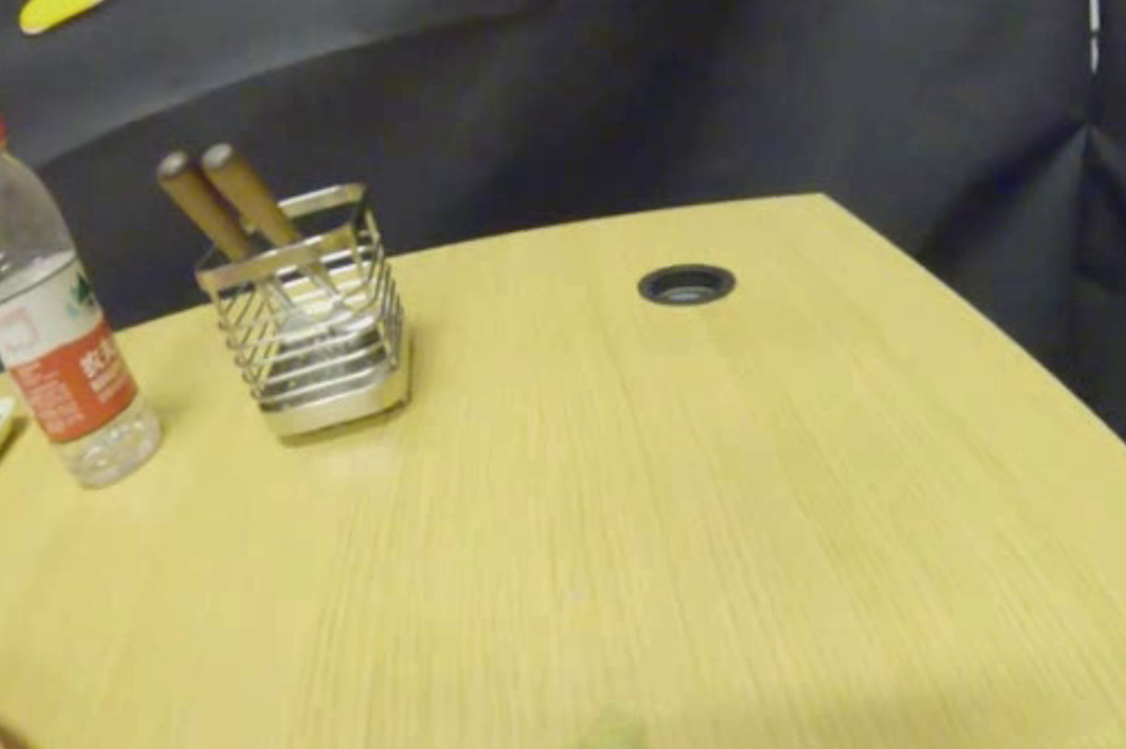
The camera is nineteen centimetres above the table.
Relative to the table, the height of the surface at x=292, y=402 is two centimetres.
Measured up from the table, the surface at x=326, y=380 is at three centimetres.
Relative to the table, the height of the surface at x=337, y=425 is zero centimetres.
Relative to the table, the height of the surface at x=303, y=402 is two centimetres.
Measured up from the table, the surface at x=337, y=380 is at three centimetres.
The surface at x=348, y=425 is zero centimetres above the table.
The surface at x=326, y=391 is two centimetres above the table.
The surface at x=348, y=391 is two centimetres above the table.
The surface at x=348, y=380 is three centimetres above the table.
